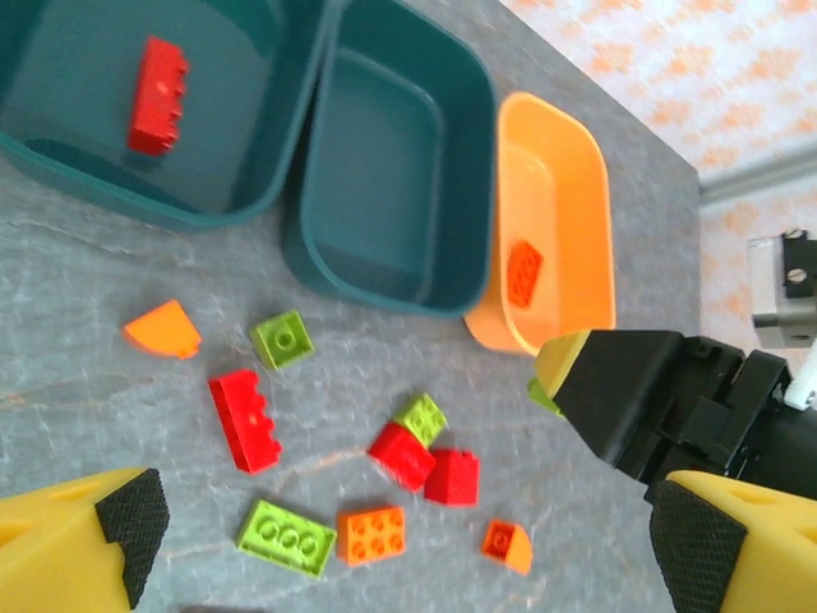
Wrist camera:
left or right the orange lego:
right
